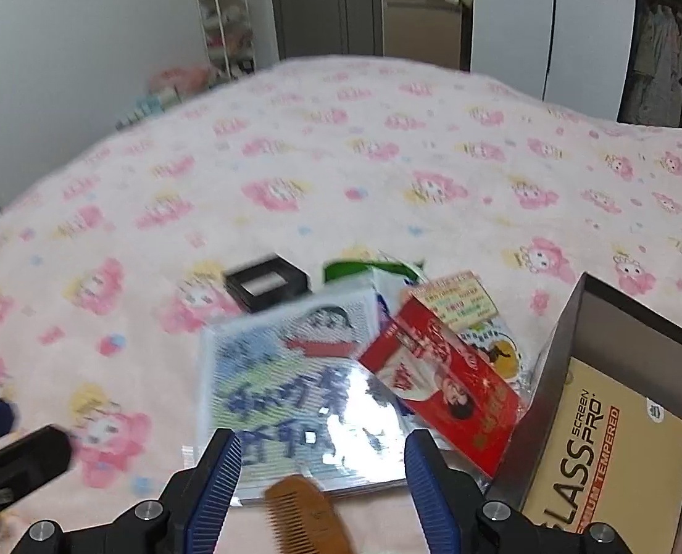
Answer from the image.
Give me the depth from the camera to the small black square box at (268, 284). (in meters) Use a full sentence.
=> In this image, the depth of the small black square box at (268, 284) is roughly 0.393 meters.
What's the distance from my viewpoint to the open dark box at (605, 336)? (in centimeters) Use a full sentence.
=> The z-distance from the camera to the open dark box at (605, 336) is 28.5 centimeters.
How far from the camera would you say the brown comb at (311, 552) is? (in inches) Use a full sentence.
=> The distance from the camera to the brown comb at (311, 552) is 8.1 inches.
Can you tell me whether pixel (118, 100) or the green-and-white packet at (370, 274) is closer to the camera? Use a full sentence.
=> Of pixel (118, 100) and the green-and-white packet at (370, 274), the shallower in depth is the green-and-white packet at (370, 274).
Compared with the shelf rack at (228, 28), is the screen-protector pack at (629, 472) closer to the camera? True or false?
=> True
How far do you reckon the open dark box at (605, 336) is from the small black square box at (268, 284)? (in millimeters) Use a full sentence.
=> Measured in 3D, the distance from the open dark box at (605, 336) to the small black square box at (268, 284) is 338 millimeters.
